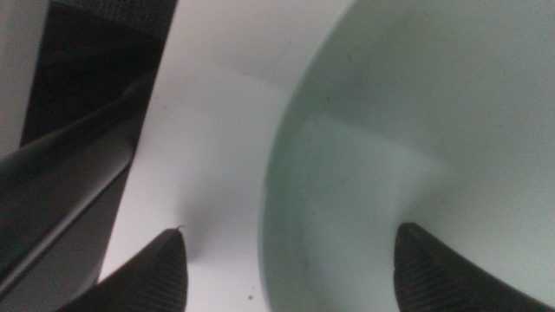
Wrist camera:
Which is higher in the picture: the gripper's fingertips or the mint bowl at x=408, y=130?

the mint bowl at x=408, y=130

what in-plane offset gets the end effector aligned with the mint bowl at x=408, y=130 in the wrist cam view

3.5 centimeters right / 3.7 centimeters up

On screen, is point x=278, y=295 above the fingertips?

no

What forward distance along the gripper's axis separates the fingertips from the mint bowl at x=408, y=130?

about 1.2 centimeters

